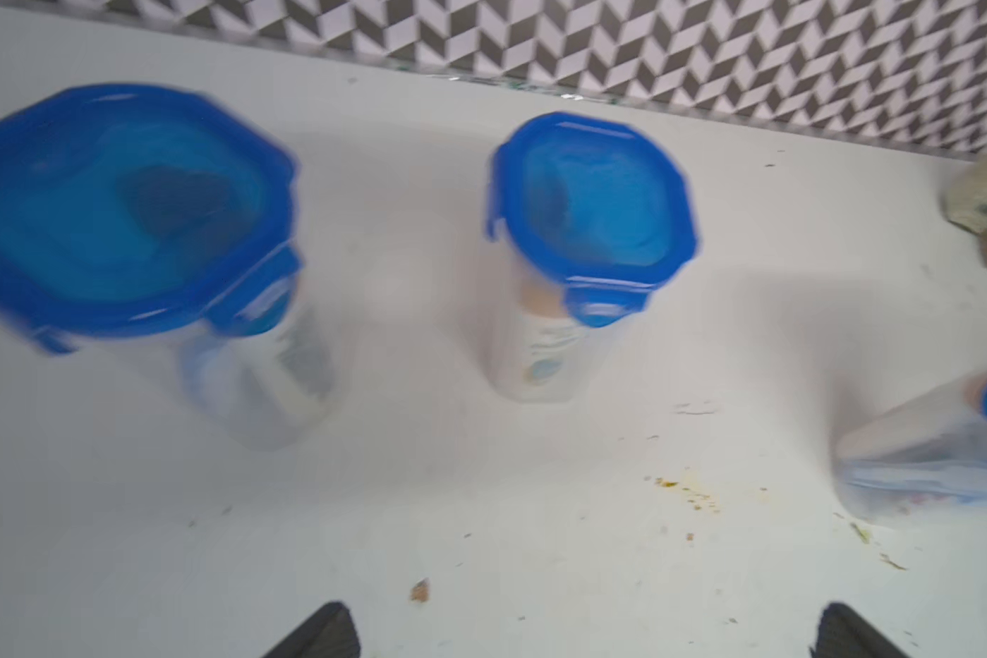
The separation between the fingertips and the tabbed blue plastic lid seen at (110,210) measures 174 mm.
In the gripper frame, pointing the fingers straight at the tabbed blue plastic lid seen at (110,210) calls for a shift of 140 mm left and 58 mm up.
